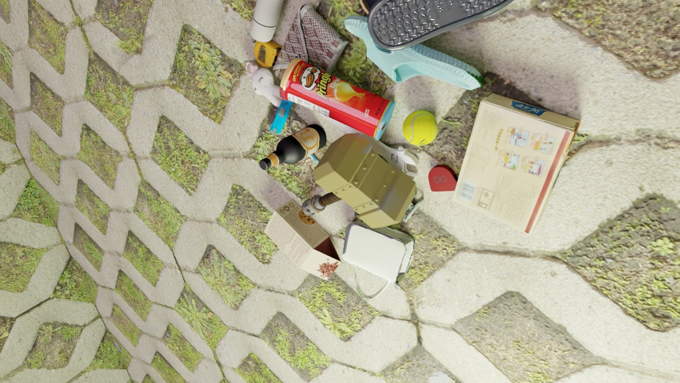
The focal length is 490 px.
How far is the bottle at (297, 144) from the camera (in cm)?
105.3
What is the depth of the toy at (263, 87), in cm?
110.4
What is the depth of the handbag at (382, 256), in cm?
111.4
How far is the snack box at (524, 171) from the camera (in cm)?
83.9
